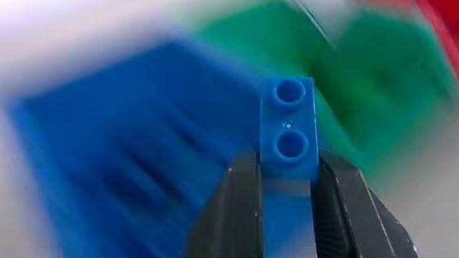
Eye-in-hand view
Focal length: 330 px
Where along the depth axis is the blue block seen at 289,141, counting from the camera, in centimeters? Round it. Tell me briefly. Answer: The blue block seen at 289,141 lies at roughly 9 centimetres from the camera.
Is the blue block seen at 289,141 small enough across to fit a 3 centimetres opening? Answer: Yes.
